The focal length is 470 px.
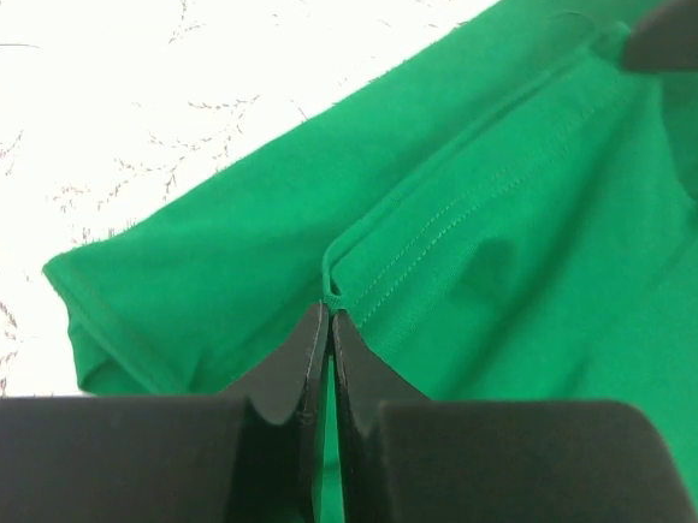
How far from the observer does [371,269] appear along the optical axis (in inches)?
6.51

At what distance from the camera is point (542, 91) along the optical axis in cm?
18.9

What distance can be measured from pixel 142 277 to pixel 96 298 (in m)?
0.02

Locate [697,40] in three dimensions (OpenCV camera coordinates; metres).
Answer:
(0.116, -0.074, 0.160)

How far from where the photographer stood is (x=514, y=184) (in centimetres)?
18.5

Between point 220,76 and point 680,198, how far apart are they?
205mm

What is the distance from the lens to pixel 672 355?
0.638ft

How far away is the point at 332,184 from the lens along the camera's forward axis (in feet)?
0.67

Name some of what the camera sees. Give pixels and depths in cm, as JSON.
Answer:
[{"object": "t-shirt", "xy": [486, 244], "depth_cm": 18.4}]

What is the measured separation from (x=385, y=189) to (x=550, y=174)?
0.215ft

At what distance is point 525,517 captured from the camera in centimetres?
2.8

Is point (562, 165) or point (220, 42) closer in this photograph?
point (562, 165)

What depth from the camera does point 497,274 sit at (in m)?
0.19

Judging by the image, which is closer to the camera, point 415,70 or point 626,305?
point 626,305

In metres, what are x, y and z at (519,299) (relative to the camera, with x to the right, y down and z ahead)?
(0.068, 0.015, 0.191)

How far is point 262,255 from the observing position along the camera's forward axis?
19.6 centimetres

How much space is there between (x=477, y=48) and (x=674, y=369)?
0.522ft
